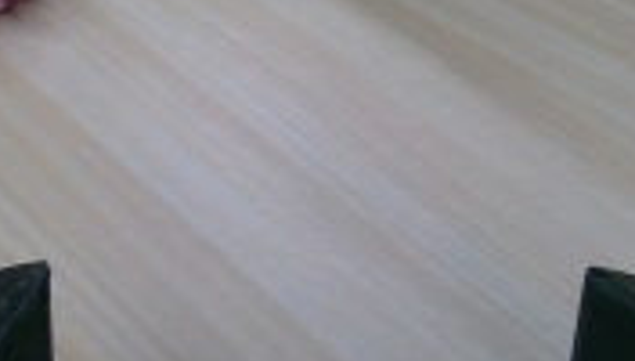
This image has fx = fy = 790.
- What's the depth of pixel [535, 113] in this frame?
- about 191 millimeters
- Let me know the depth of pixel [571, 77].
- about 196 millimeters
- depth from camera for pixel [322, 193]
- about 179 millimeters
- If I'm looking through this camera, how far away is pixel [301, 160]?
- about 184 millimeters
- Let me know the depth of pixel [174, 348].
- about 158 millimeters
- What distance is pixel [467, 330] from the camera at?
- about 161 millimeters
